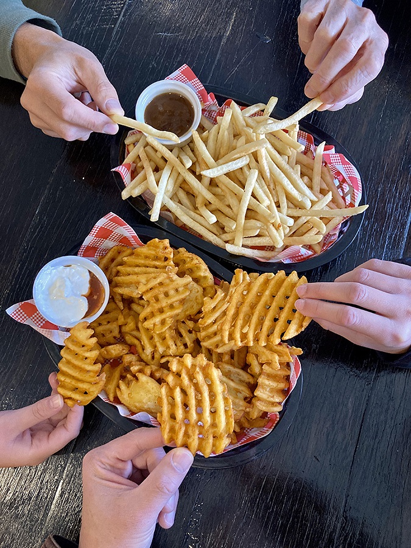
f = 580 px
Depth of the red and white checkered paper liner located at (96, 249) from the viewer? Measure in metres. The red and white checkered paper liner located at (96, 249) sits about 0.495 metres away.
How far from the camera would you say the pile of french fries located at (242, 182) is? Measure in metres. About 0.508 metres from the camera.
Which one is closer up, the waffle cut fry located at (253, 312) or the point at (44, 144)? It looks like the waffle cut fry located at (253, 312) is nearer.
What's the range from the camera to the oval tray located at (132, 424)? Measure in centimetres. It's roughly 45.2 centimetres from the lens.
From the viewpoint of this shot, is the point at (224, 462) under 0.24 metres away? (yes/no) no
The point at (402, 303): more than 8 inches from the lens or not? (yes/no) yes
